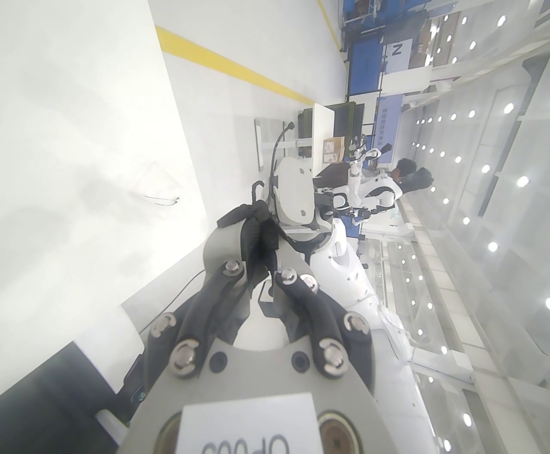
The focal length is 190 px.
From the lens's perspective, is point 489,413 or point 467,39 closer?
point 489,413

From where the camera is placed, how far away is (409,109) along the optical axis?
5665 mm

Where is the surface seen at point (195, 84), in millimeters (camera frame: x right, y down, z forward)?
(-449, -914, 1242)

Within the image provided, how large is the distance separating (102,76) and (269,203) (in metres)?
0.36

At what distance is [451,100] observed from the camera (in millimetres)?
5249

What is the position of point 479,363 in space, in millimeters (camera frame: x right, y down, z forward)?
(4221, 2700, 3757)

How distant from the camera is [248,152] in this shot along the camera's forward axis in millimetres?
1822

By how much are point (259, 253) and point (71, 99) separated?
1.205 ft

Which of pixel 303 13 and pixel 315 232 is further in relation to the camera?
pixel 303 13

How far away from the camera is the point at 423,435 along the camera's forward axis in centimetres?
33.9

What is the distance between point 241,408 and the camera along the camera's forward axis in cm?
5.0

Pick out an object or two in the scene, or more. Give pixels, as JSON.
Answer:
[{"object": "zip tie", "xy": [160, 199]}]

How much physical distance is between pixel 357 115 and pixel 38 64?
3.24 meters

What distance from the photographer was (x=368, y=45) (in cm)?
468.5

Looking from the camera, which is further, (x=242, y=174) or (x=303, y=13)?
(x=303, y=13)

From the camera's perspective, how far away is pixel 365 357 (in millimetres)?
65

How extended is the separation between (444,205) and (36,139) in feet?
24.65

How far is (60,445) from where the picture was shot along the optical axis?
511 millimetres
